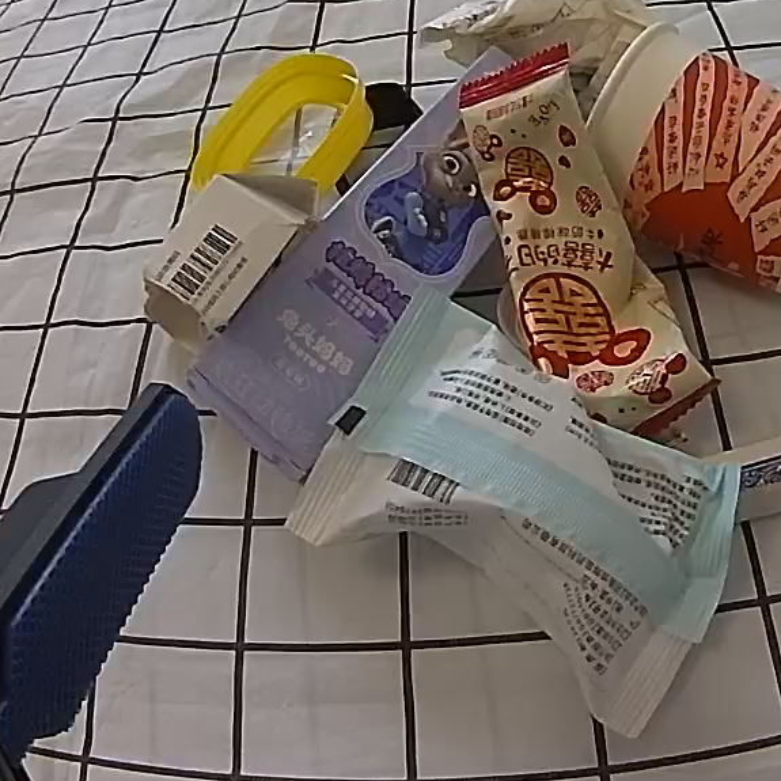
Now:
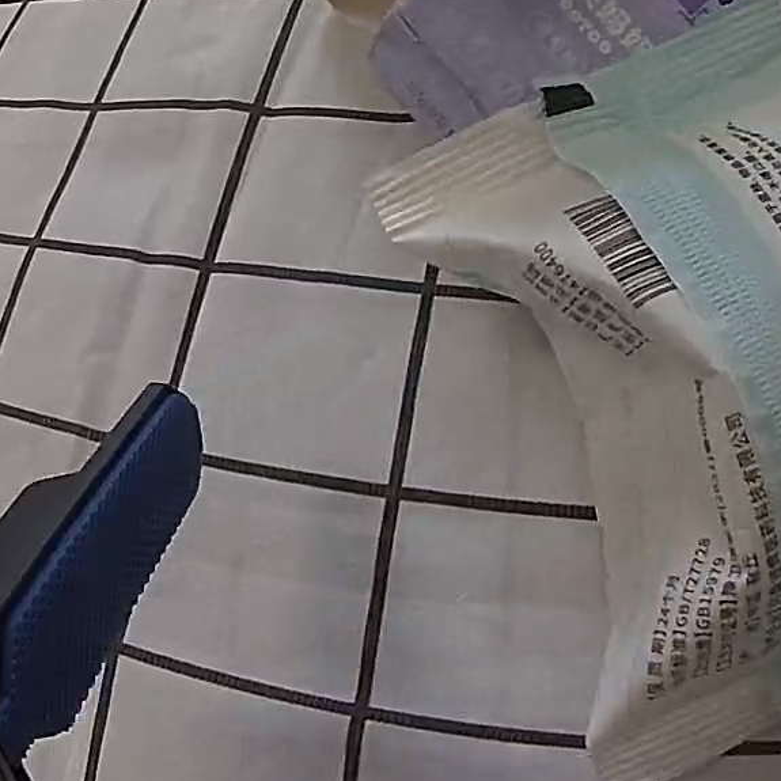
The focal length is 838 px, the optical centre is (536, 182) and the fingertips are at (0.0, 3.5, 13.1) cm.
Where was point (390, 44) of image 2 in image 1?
[197, 378]
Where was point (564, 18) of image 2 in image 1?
[292, 355]
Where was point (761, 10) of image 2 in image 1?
[436, 312]
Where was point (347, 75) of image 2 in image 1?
[183, 385]
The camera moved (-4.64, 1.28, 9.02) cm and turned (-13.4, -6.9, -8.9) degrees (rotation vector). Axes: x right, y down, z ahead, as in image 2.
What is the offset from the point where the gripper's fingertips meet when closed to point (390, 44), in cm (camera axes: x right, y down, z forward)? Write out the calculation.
Same point in image 1: (197, 378)
Lens distortion: too large to triangulate
Estimated depth ≈ 14.4 cm
Right of the camera = (x - centre x) · depth / focal length = (390 - 536) · 14.4 / 838 = -2.5 cm
Down from the camera = (y - centre y) · depth / focal length = (44 - 182) · 14.4 / 838 = -2.4 cm
From the fingertips = (right, down, depth) - fingertips = (-2.5, -2.4, 14.4) - (0.0, 3.5, 13.1) = (-2.5, -5.9, 1.3) cm
Between the fingers? no
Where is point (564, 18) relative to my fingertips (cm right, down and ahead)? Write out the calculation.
Same point in image 1: (292, 355)
Lens distortion: too large to triangulate
Estimated depth ≈ 13.9 cm
Right of the camera = (x - centre x) · depth / focal length = (564 - 536) · 13.9 / 838 = 0.5 cm
Down from the camera = (y - centre y) · depth / focal length = (18 - 182) · 13.9 / 838 = -2.7 cm
From the fingertips = (right, down, depth) - fingertips = (0.5, -2.7, 13.9) - (0.0, 3.5, 13.1) = (0.5, -6.2, 0.8) cm
Between the fingers? no
